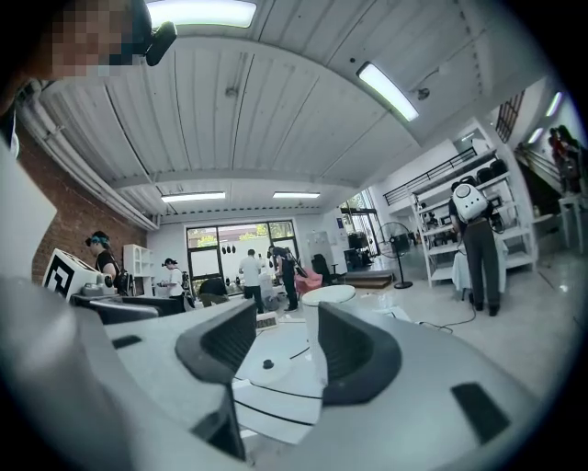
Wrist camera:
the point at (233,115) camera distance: 130.8 centimeters
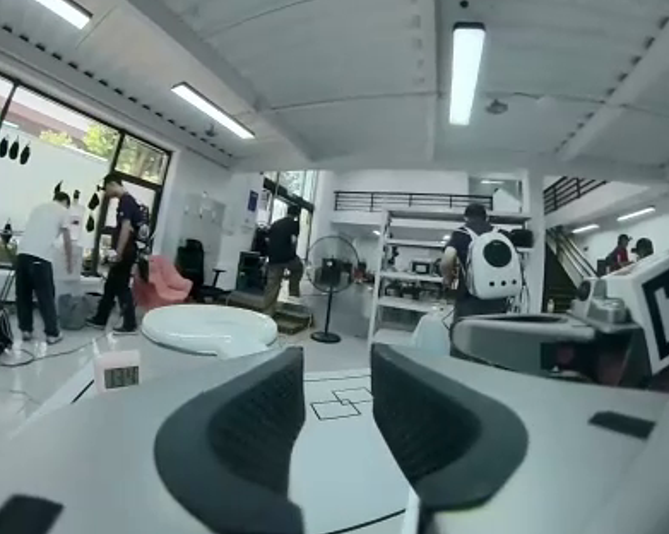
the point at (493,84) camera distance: 182.5 centimeters
